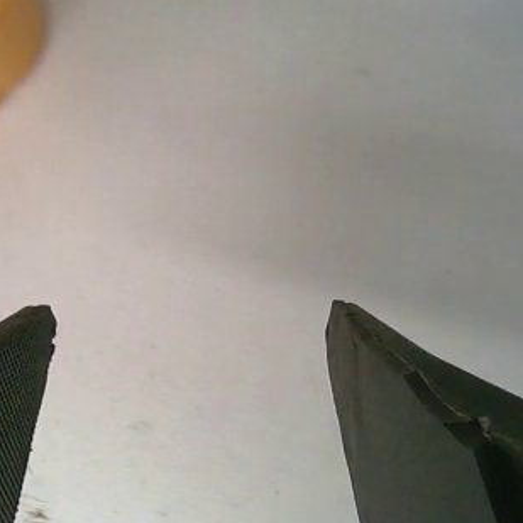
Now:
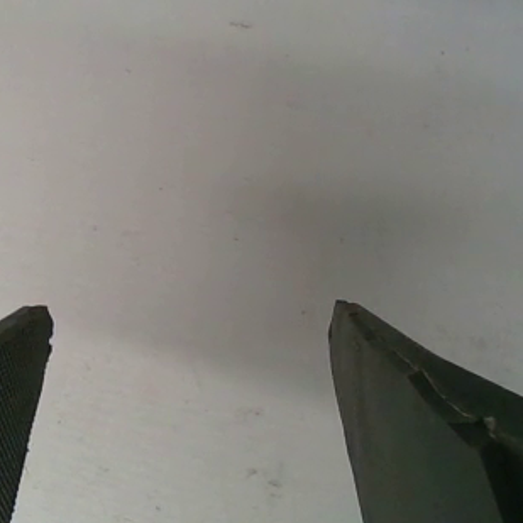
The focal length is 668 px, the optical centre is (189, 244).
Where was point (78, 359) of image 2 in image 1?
[212, 362]
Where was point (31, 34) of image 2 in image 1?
[176, 78]
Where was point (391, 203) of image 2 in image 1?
[495, 240]
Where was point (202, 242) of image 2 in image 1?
[321, 268]
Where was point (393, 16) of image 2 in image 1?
[505, 65]
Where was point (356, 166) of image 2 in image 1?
[463, 205]
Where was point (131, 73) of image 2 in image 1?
[262, 115]
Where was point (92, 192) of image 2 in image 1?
[226, 219]
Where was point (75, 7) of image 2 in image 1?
[215, 54]
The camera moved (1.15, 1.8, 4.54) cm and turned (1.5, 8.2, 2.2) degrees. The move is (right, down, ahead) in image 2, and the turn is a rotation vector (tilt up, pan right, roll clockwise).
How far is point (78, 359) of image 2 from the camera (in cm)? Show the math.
In image 1: (212, 362)
Lens distortion: small
With the camera's turn undone = (212, 362) rotated by (-1.5, -8.2, -2.2) degrees = (121, 382)
Shift in x = 121 − 78 = 43 px
Pixels from centre = 121 − 189 = -68 px
Depth = (focal length × move right − pixels from centre × move ahead) / shift = (668 × 1.15 − (-68) × 4.54) / 43 = (768.2 − (-308.72)) / 43 = 1076.92 / 43 = 25.0 cm
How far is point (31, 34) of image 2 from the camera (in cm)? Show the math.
In image 1: (176, 78)
Lens distortion: small
With the camera's turn undone = (176, 78) rotated by (-1.5, -8.2, -2.2) degrees = (74, 97)
Shift in y = 97 − 34 = 63 px
Pixels from centre = 97 − 244 = -147 px
Depth = (focal length × move down − pixels from centre × move ahead) / shift = (668 × 1.8 − (-147) × 4.54) / 63 = (1202.4 − (-667.38)) / 63 = 1869.78 / 63 = 29.7 cm
